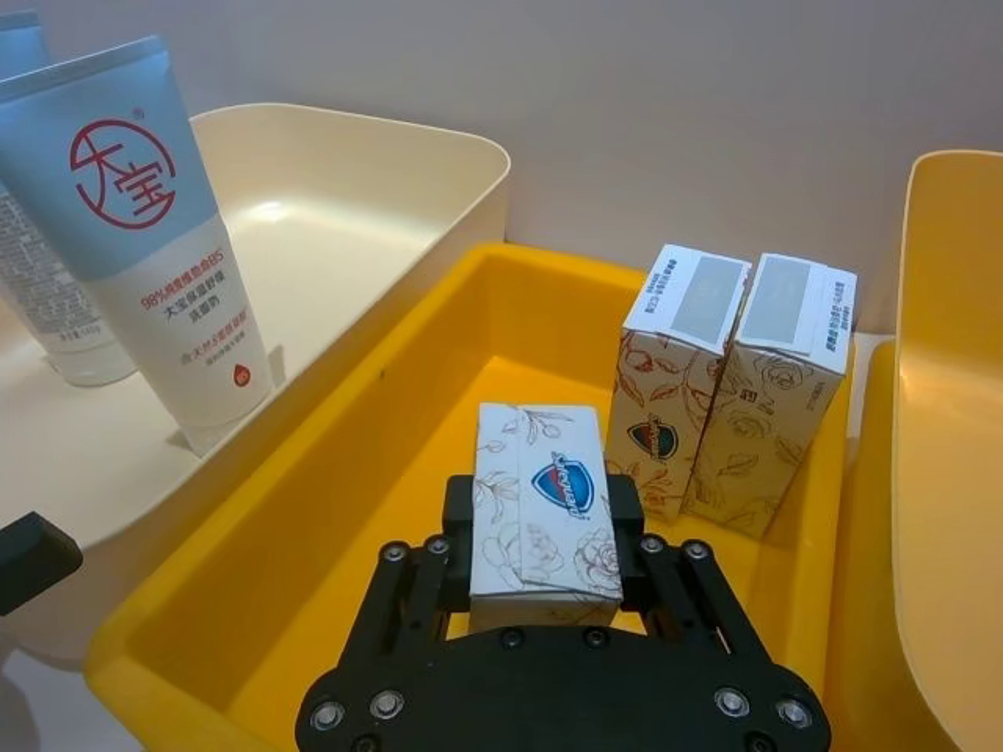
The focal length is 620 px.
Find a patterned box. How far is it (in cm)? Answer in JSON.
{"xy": [680, 321], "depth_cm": 21.0}
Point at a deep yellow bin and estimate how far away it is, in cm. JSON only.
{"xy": [207, 661], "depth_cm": 19.5}
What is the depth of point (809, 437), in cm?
21.1
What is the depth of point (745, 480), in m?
0.238
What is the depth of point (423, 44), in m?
0.388
